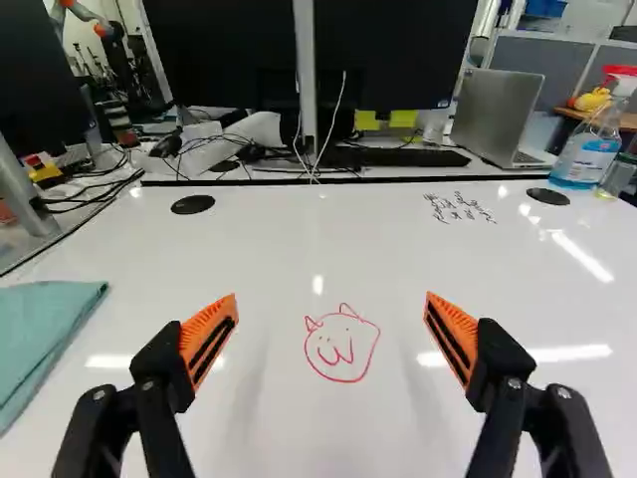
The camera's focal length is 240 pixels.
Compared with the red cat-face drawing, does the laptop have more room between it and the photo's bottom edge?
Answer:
yes
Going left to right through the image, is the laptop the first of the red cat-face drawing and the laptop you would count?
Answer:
no
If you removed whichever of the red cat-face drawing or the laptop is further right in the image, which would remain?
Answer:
the red cat-face drawing
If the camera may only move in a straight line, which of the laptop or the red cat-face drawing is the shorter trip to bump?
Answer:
the red cat-face drawing
